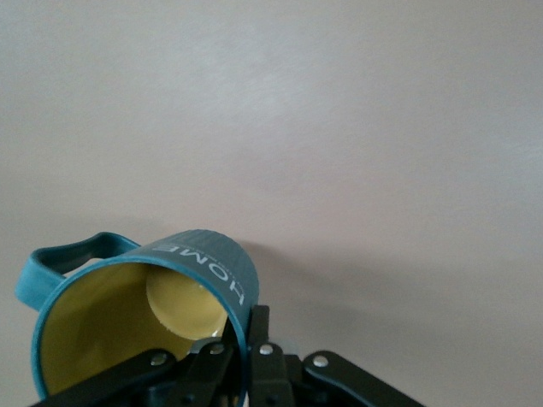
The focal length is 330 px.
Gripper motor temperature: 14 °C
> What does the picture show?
A black gripper holds a tilted blue mug with a yellow inside against a plain pale background.
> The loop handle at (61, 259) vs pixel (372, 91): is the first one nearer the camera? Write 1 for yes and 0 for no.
1
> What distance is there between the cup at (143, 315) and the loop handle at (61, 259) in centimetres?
5.5 centimeters
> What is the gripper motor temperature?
The gripper motor temperature is 14 °C.
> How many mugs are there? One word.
One
